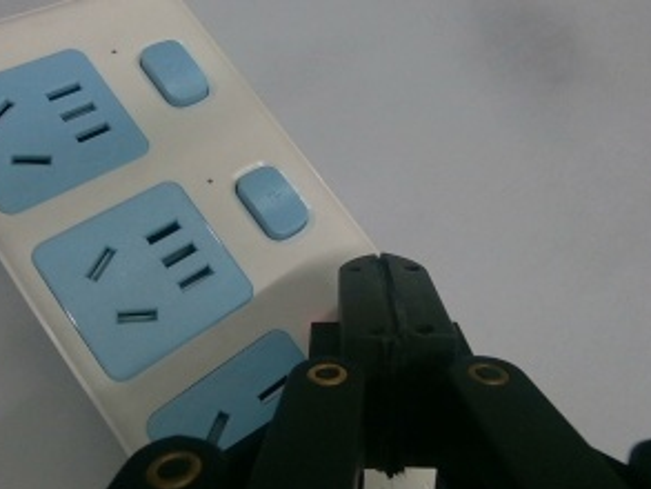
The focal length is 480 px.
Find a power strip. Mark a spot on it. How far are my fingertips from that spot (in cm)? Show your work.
Where the fingertips would meet: pixel (374, 299), depth: about 11.4 cm
Power strip: pixel (138, 223), depth: about 10.5 cm
Forward = object depth - fingertip depth = 10.5 - 11.4 = -0.9 cm
Right of the fingertips: about -5.2 cm
Down from the fingertips: about -1.7 cm
Straight-line distance = sqrt(forward^2 + right^2 + down^2) = sqrt((-0.9)^2 + (-5.2)^2 + (-1.7)^2) = 5.5 cm
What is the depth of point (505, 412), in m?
0.064
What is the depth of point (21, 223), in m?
0.099
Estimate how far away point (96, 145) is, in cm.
10.9
